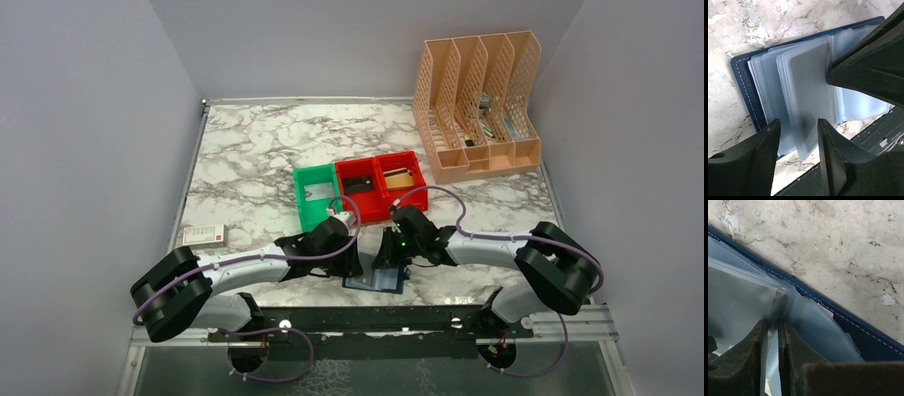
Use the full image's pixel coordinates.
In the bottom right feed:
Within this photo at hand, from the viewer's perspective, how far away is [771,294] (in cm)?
13.3

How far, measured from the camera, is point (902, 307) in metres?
0.106

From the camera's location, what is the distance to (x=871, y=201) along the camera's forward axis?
0.303ft

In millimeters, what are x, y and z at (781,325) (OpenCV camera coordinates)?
(-14, 16, 129)

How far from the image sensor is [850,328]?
0.122 metres

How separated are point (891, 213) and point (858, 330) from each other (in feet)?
0.190

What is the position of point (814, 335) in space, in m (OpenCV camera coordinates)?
(0.005, 0.022, 0.133)

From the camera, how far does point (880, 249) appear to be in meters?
0.099

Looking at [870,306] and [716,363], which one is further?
[870,306]

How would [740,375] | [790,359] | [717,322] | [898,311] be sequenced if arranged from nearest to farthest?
1. [740,375]
2. [790,359]
3. [898,311]
4. [717,322]

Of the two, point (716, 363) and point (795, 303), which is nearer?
point (716, 363)

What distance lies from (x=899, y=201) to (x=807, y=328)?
7.9 centimetres

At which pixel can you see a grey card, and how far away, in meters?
(729,305), 0.147 meters

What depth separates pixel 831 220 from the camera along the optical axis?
104 millimetres

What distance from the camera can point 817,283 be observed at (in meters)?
0.124

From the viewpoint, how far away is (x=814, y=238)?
0.370 ft

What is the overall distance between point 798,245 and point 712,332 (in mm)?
96

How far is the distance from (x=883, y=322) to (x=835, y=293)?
0.091 ft
